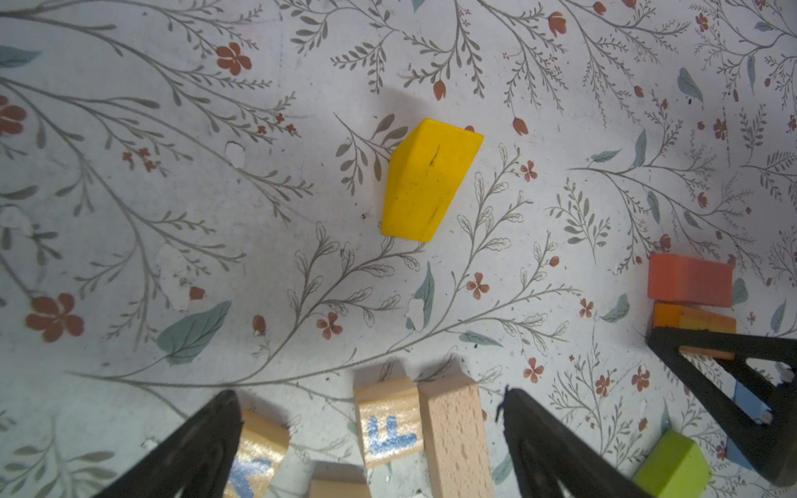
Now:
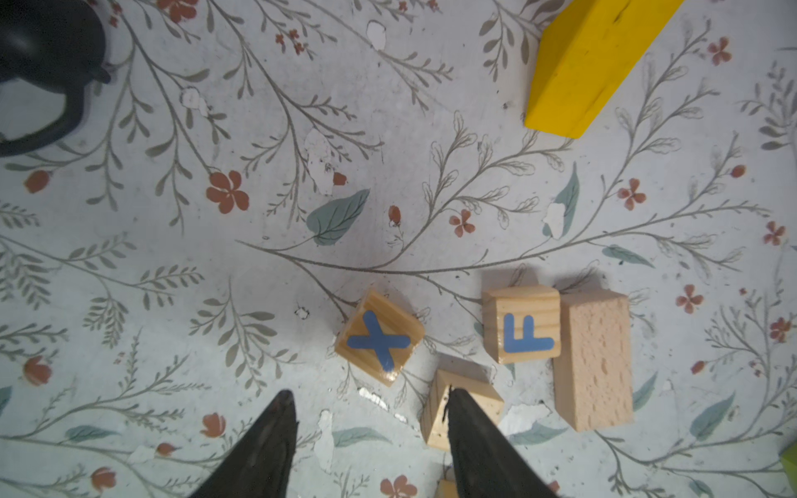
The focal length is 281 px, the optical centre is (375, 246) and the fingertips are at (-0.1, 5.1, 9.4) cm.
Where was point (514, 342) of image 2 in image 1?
[380, 444]
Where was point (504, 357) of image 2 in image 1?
[370, 460]
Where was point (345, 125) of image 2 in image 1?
[203, 239]
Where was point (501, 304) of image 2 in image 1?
[364, 408]
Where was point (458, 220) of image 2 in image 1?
[325, 323]
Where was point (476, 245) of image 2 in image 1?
[344, 346]
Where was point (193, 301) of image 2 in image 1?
[1, 453]
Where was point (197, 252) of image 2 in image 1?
[8, 391]
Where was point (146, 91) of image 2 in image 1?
out of view
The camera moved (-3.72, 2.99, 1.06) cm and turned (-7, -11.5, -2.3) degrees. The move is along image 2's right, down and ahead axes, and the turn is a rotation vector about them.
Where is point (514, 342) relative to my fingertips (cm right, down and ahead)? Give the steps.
In image 1: (380, 444)
Lens distortion: small
Without the rotation = (380, 444) rotated by (7, 11.5, 2.3) degrees = (428, 401)
Shift in x = 428 - 514 = -86 px
Pixels from centre = 428 - 375 = 53 px
Depth = (focal length * move right - pixels from centre * move ahead) / shift = (281 * (-3.72) - 53 * 1.06) / (-86) = (-1045.32 - 56.18) / (-86) = -1101.5 / (-86) = 12.8 cm
Right of the camera ≈ 6.4 cm
Down from the camera ≈ 4.2 cm
From the fingertips = (right, down, depth) - fingertips = (6.4, 4.2, 12.8) - (-0.1, 5.1, 9.4) = (6.5, -0.9, 3.4) cm
Between the fingers? no
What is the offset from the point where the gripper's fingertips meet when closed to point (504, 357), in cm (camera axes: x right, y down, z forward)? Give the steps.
In image 1: (370, 460)
Lens distortion: small
Without the rotation = (370, 460) rotated by (7, 11.5, 2.3) degrees = (418, 413)
Shift in x = 418 - 504 = -86 px
Pixels from centre = 418 - 375 = 43 px
Depth = (focal length * move right - pixels from centre * move ahead) / shift = (281 * (-3.72) - 43 * 1.06) / (-86) = (-1045.32 - 45.58) / (-86) = -1090.9 / (-86) = 12.7 cm
Right of the camera ≈ 5.9 cm
Down from the camera ≈ 4.8 cm
From the fingertips = (right, down, depth) - fingertips = (5.9, 4.8, 12.7) - (-0.1, 5.1, 9.4) = (6.0, -0.3, 3.3) cm
Between the fingers? no
